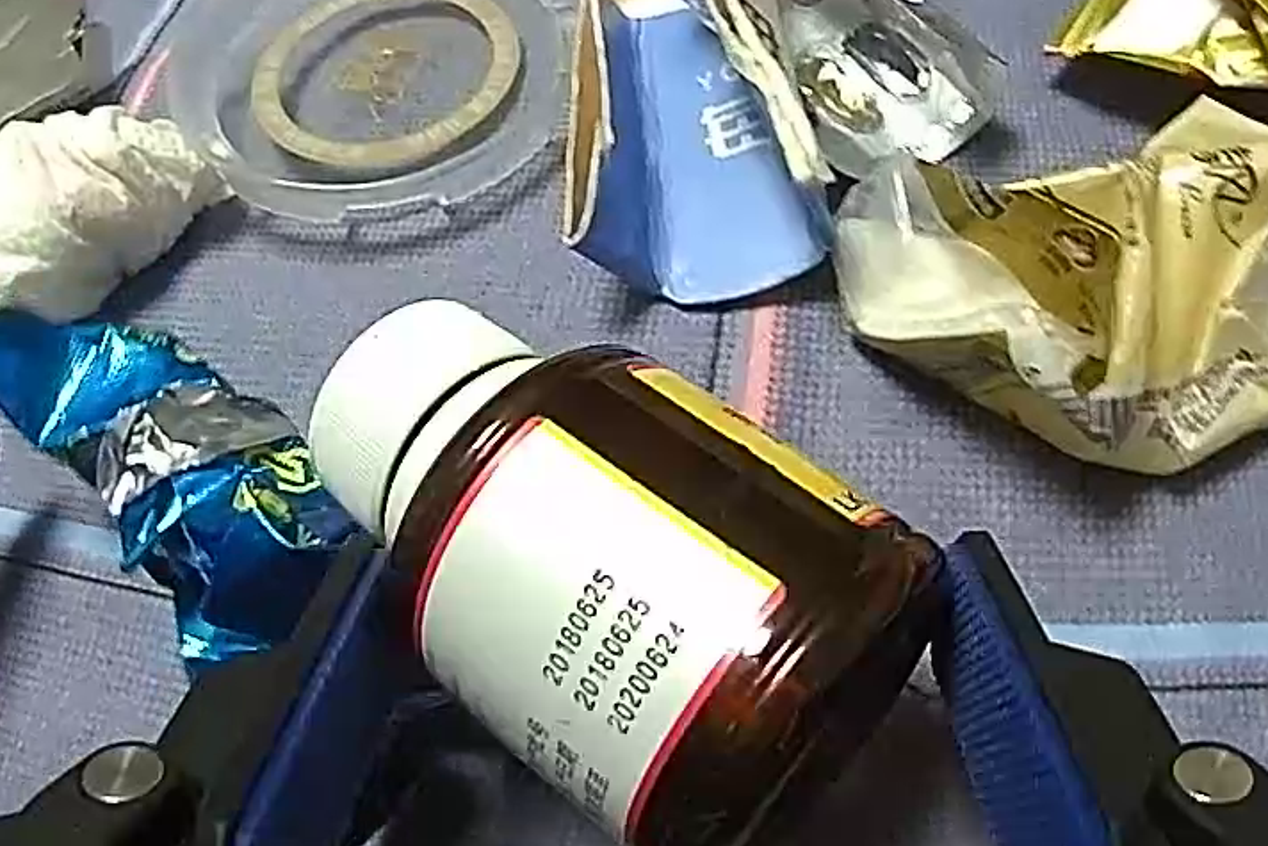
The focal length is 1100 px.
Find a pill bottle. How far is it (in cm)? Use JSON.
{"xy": [674, 617], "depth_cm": 9.4}
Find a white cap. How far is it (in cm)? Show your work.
Location: (406, 367)
Edges: (328, 488), (476, 312)
Apparent size = √((476 − 328)² + (488 − 312)²) = 230 px
True size ≈ 2.7 cm
Depth = focal length × true size ÷ apparent size = 1100 × 2.7 ÷ 230 = 12.9 cm
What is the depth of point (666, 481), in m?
0.102
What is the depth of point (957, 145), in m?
0.190
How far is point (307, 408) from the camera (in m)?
0.177
